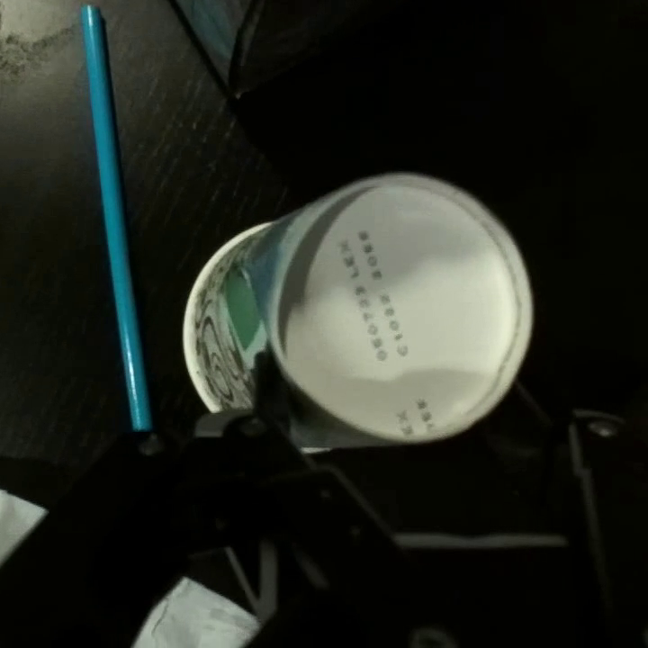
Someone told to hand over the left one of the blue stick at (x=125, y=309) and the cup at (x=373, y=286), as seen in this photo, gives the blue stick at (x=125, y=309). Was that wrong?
No.
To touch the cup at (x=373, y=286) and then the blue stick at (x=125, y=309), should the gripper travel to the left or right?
Left.
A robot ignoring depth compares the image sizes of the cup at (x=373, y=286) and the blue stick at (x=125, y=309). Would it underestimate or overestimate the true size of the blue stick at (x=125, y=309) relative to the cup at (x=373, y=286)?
Underestimate.
